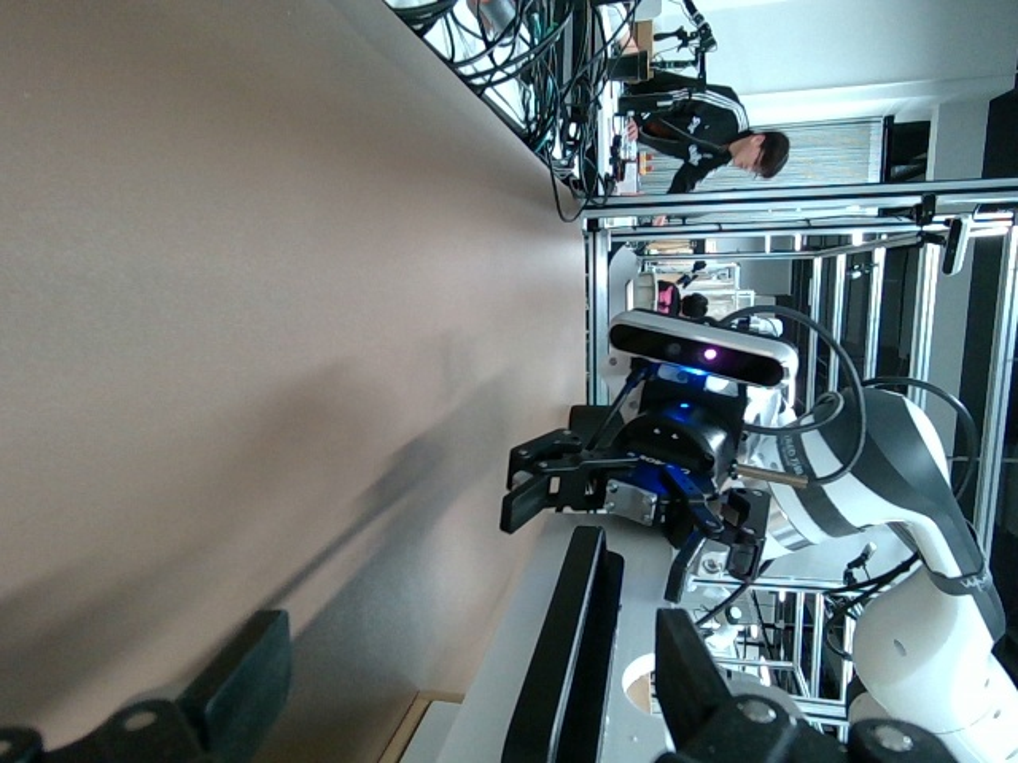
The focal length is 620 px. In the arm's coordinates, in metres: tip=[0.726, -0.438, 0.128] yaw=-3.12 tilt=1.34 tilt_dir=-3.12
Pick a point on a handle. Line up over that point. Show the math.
Handle: at (573, 638)
Going straight down, the gripper lands at: (75, 582)
Offset right in the picture ~ 0.034 m
Offset up in the picture ~ -0.020 m
Picture right, in the arm's axes = (cos(yaw), sin(yaw)) = (cos(-3.12), sin(-3.12)) = (-1.000, -0.022)
Picture up, in the arm's axes = (-sin(yaw), cos(yaw)) = (0.022, -1.000)
Move = offset right * picture right + offset up * picture up = 0.034 * (-1.000, -0.022) + (-0.020) * (0.022, -1.000) = (-0.034, 0.019) m
New position = tip + move = (0.726, -0.438) + (-0.034, 0.019) = (0.692, -0.419) m
Distance to move = sqrt((-0.034)**2 + 0.019**2) = 0.039 m
Already lined up (within 0.02 m)? 0.039 >= 0.02, so no
